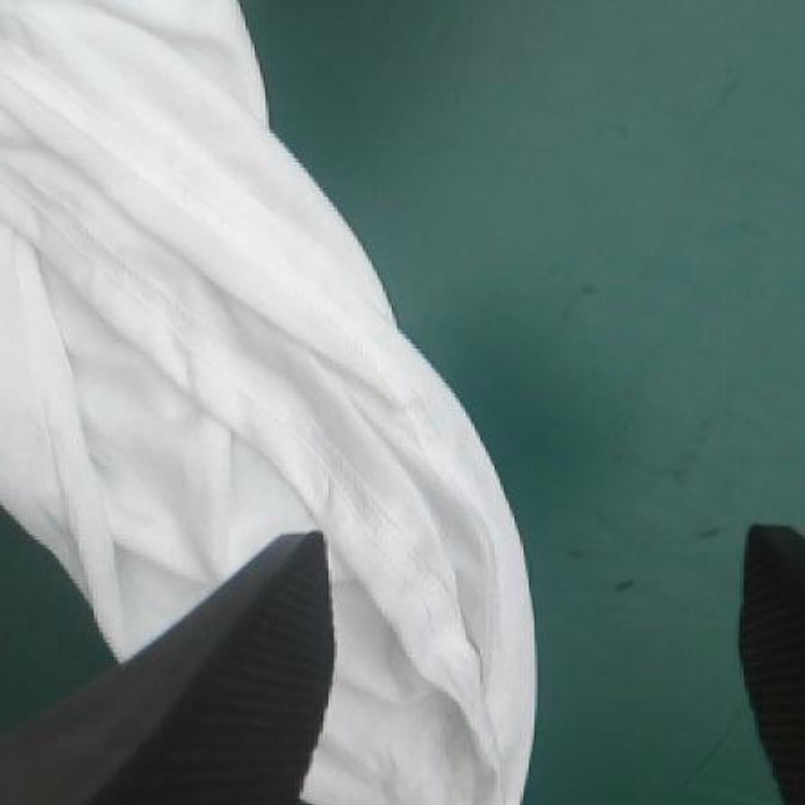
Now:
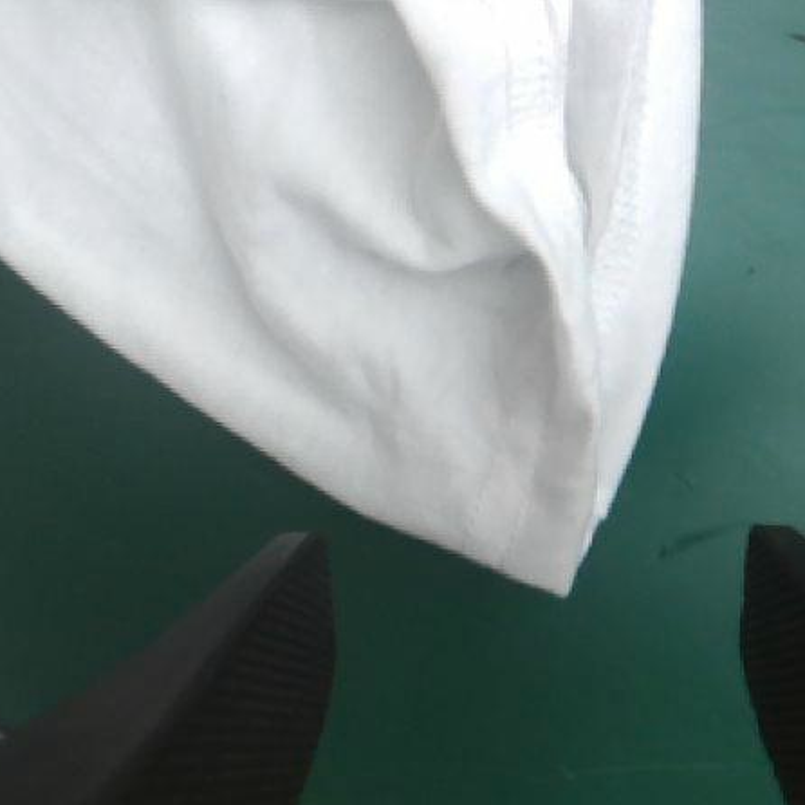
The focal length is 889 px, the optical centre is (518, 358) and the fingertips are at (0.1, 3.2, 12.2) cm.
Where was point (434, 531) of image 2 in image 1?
out of view
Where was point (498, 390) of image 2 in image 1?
[448, 758]
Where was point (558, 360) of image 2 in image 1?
[475, 747]
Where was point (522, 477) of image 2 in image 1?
out of view
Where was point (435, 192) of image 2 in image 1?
[400, 662]
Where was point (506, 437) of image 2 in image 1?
[455, 784]
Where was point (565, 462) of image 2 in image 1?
[488, 795]
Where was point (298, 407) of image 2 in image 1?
[341, 783]
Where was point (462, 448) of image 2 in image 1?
[433, 794]
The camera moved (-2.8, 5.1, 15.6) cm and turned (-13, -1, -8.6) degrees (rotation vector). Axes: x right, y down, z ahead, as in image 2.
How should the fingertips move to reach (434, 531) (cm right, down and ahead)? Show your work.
Same point in image 1: out of view, so can't triangulate
Depth ~ 15.9 cm
Right of the camera = (x - centre x) * depth / focal length = (434 - 518) * 15.9 / 889 = -1.5 cm
Down from the camera = (y - centre y) * depth / focal length = (531 - 358) * 15.9 / 889 = 3.1 cm
Offset = (right, down, depth) - fingertips = (-1.5, 3.1, 15.9) - (0.1, 3.2, 12.2) = (-1.6, -0.1, 3.7) cm
Would the fingertips close on that exact spot? no
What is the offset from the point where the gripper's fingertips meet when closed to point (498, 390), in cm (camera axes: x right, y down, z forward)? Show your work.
Same point in image 1: (448, 758)
Lens distortion: small
Corrected for the turn = (448, 758) rotated by (13, 1, 8.6) degrees = (428, 522)
Parallax in y = 522 - 390 = 132 px
Pixels from centre = 522 - 358 = 164 px
Depth = (focal length * move down - pixels from centre * move ahead) / parallax = (889 * 5.1 - 164 * 15.6) / 132 = (4533.9 - 2558.4) / 132 = 1975.5 / 132 = 15.0 cm
Right of the camera = (x - centre x) * depth / focal length = (498 - 518) * 15.0 / 889 = -0.3 cm
Down from the camera = (y - centre y) * depth / focal length = (390 - 358) * 15.0 / 889 = 0.5 cm
Offset = (right, down, depth) - fingertips = (-0.3, 0.5, 15.0) - (0.1, 3.2, 12.2) = (-0.4, -2.7, 2.8) cm
Would the fingertips close on that exact spot? no
